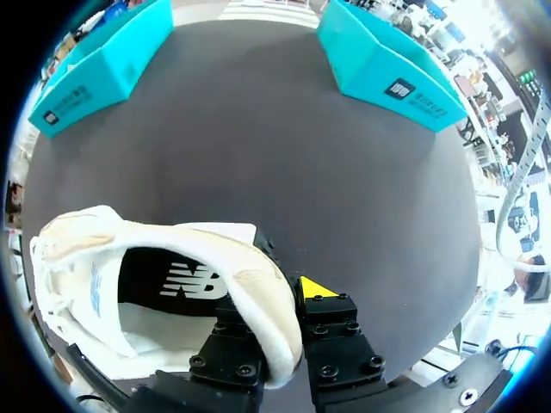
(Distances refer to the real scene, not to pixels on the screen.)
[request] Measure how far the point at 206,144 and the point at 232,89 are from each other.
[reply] Best guess: 11.2 centimetres.
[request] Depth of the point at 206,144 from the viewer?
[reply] Estimated at 21.5 centimetres.
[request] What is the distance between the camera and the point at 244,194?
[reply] It's roughly 22.0 centimetres from the lens.
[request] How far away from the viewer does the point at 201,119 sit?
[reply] The depth is 21.7 centimetres.
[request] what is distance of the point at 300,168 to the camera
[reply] 24.2 centimetres, roughly.
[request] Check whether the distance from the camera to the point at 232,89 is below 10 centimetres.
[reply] No
